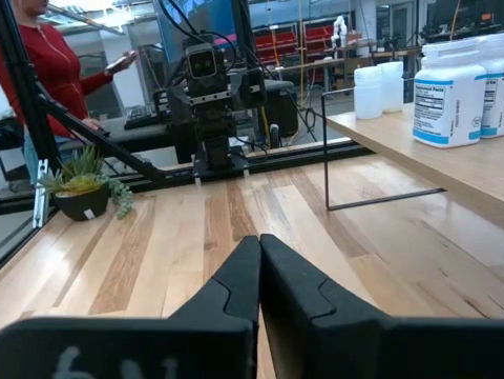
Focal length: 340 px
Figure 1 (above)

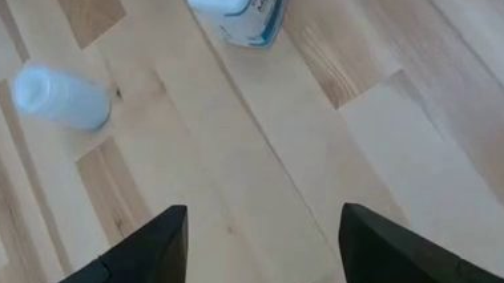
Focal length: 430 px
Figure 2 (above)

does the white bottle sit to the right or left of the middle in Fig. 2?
left
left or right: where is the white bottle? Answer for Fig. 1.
right
